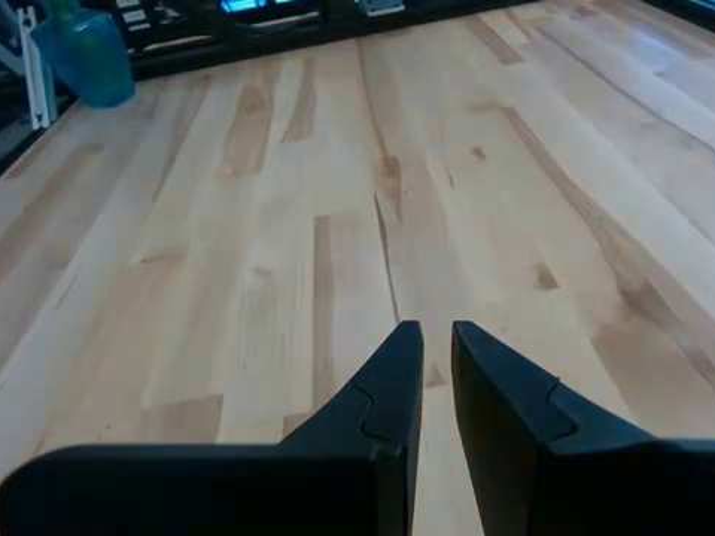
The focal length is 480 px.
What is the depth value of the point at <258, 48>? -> 0.713 metres
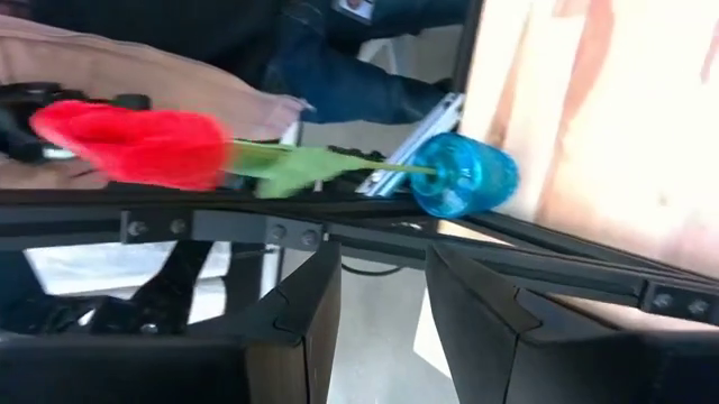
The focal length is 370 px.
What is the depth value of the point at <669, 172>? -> 0.247 metres
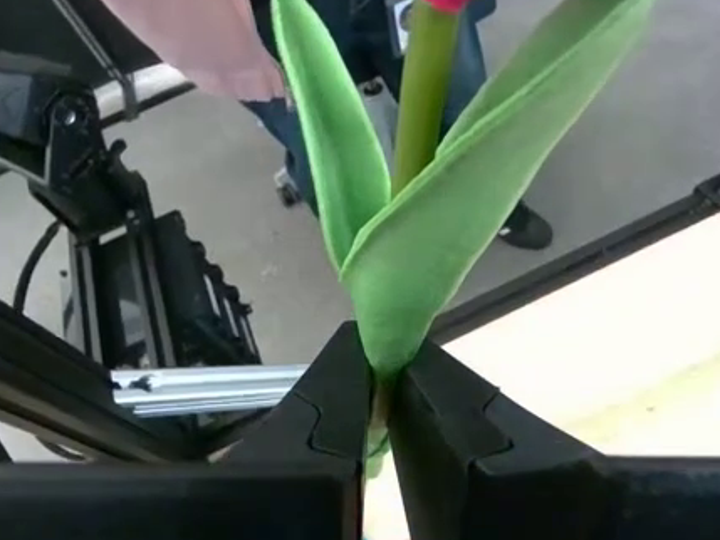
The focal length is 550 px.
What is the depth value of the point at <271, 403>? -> 0.341 metres
